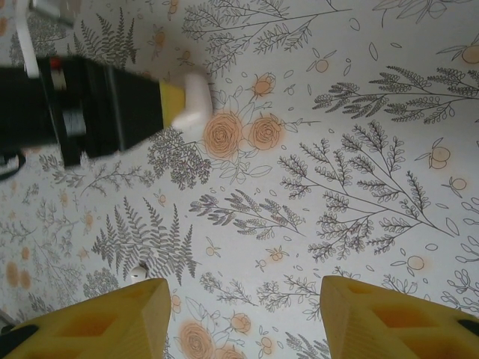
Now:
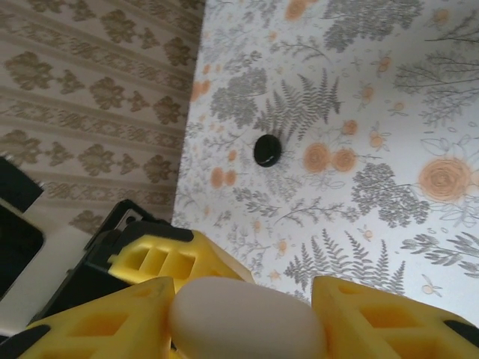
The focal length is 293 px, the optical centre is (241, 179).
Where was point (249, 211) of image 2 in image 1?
[56, 182]
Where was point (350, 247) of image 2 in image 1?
[148, 214]
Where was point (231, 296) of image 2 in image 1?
out of view
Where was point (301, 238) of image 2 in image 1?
[106, 209]
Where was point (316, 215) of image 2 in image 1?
[118, 182]
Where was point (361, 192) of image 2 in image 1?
[156, 153]
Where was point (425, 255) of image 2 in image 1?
[208, 216]
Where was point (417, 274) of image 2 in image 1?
[202, 237]
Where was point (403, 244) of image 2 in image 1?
[191, 206]
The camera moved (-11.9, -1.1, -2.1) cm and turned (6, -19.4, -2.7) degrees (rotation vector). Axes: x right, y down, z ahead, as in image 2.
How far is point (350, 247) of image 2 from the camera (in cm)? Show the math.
Same point in image 1: (148, 214)
Lens distortion: small
With the camera's turn undone = (148, 214) rotated by (-6, 19.4, 2.7) degrees = (247, 241)
Shift in x = 247 - 350 = -103 px
Pixels from centre = 247 - 241 = 6 px
Depth = (focal length * move right - pixels from centre * move ahead) / shift = (293 * (-11.9) - 6 * (-2.1)) / (-103) = (-3486.7 - (-12.6)) / (-103) = -3474.1 / (-103) = 33.7 cm
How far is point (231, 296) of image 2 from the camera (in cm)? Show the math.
Same point in image 1: out of view, so can't triangulate
Estimated depth ≈ 7.6 cm
